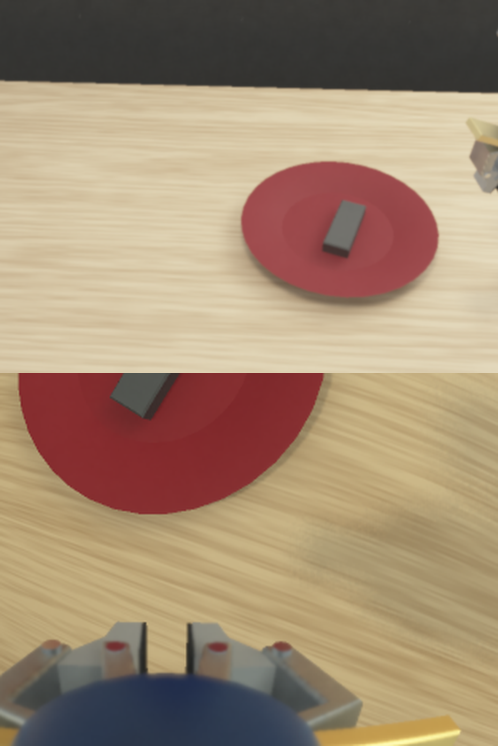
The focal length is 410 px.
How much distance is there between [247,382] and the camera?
244 mm

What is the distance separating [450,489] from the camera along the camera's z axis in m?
0.24

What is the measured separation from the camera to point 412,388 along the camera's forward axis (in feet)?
0.75

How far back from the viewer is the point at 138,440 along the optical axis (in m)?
0.27

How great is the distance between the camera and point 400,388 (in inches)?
9.11

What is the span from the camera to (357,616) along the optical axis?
0.873 feet

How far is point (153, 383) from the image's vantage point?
240 millimetres
